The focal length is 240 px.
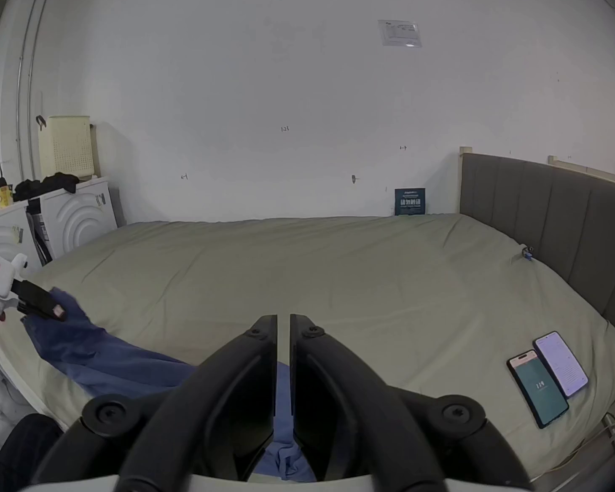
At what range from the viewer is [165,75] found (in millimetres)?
1008

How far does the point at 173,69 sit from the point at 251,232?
1.108 meters

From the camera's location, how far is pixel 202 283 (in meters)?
0.635

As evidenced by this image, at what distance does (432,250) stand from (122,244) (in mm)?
1318

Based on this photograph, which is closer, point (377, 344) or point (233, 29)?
point (377, 344)

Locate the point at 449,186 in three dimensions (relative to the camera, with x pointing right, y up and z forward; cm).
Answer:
(80.0, 30.4, 116.1)

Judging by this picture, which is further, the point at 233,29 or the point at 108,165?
the point at 108,165

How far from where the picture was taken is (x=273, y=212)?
4.261 ft

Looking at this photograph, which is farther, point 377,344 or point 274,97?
point 274,97

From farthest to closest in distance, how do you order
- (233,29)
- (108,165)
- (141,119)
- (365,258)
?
(108,165), (141,119), (233,29), (365,258)

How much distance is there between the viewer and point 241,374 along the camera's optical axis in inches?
2.69

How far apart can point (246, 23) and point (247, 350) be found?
59.02 inches

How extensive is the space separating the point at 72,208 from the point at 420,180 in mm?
1982

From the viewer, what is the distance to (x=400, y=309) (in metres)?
0.505

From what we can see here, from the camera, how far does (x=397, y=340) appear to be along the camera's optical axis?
423 millimetres

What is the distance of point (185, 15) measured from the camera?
0.840 m

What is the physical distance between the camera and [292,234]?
0.976 metres

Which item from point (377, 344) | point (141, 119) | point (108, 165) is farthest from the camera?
point (108, 165)

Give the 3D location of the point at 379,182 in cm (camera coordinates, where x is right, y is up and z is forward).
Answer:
(38.3, 32.4, 119.1)

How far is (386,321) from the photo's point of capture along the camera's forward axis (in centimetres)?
47.5

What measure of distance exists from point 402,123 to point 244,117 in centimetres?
83.2

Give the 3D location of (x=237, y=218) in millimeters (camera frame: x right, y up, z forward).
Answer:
(-403, 155, 1333)

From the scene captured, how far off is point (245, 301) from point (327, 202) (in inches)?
32.36
